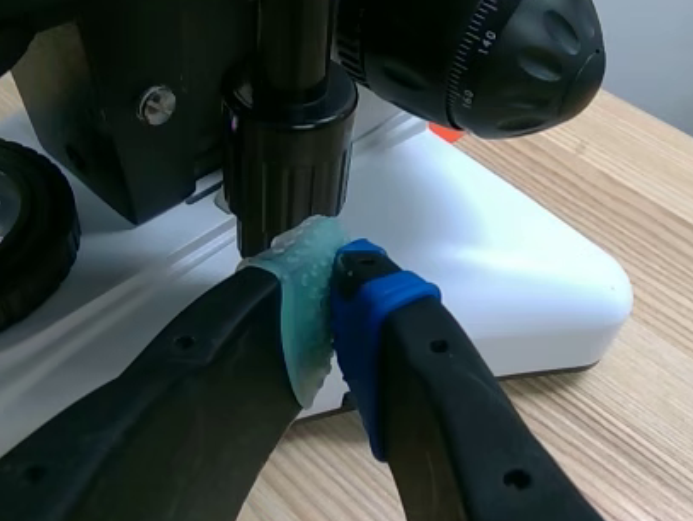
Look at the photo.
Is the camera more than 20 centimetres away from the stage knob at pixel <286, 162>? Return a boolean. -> false
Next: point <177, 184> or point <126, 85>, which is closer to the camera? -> point <126, 85>
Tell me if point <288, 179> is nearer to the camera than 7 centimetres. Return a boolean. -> false
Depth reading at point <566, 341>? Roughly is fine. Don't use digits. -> twenty-three centimetres
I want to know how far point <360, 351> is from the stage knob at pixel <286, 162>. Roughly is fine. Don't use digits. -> four centimetres
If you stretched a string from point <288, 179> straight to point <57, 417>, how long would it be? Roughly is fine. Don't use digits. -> seven centimetres
